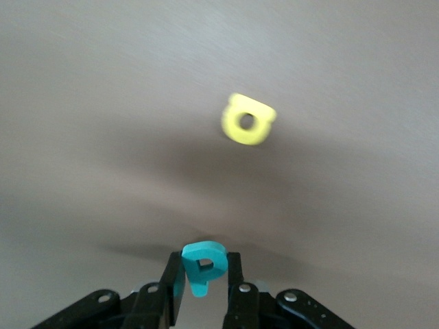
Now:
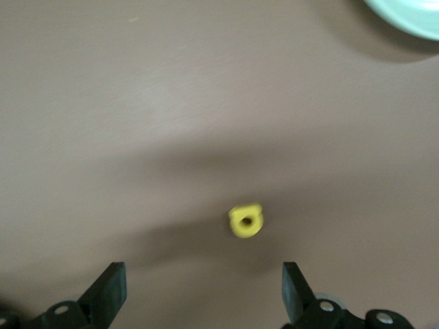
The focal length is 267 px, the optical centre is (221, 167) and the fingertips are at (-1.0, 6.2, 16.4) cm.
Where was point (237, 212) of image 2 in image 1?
[240, 98]
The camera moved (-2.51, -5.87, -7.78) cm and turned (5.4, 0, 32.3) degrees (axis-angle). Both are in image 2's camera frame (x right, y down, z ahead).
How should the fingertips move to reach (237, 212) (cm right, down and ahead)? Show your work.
Match in image 1: (240, 98)
Lens distortion: small
With the camera's turn undone = (240, 98) rotated by (-5.4, 0, -32.3) degrees = (207, 124)
Disparity in y = 124 - 212 = -88 px
Pixels from centre = 124 - 167 = -43 px
Depth = (focal length · move down - pixels from centre · move ahead) / disparity = (267 · (-5.87) - (-43) · (-7.78)) / (-88) = (-1567.29 - 334.54) / (-88) = -1901.83 / (-88) = 21.6 cm
Right of the camera = (x - centre x) · depth / focal length = (237 - 221) · 21.6 / 267 = 1.3 cm
Down from the camera = (y - centre y) · depth / focal length = (212 - 167) · 21.6 / 267 = 3.6 cm
Offset = (right, down, depth) - fingertips = (1.3, 3.6, 21.6) - (-1.0, 6.2, 16.4) = (2.3, -2.6, 5.2) cm
If I closed now, would that point be between the fingertips? no
